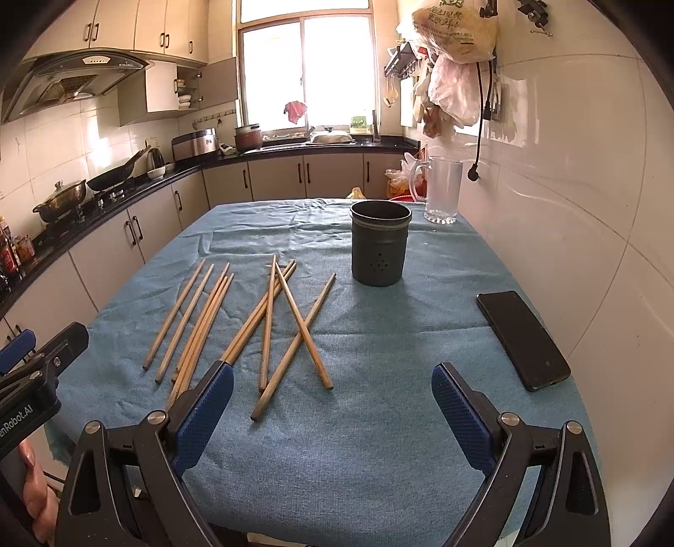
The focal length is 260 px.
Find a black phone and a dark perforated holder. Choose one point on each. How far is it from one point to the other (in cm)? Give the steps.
Black phone: at (522, 339), depth ~ 24.4 cm
Dark perforated holder: at (379, 248), depth ~ 31.9 cm
Offset across the image ~ 20.0 cm
Depth offset = 31.9 - 24.4 = 7.5 cm
Straight-line distance = sqrt(offset across the image**2 + depth offset**2) = sqrt(20.0**2 + 7.5**2) = 21.4 cm
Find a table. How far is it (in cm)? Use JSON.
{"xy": [379, 441], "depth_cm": 18.1}
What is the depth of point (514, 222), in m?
0.499
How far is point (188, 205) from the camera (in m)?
1.396
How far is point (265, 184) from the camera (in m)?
1.547
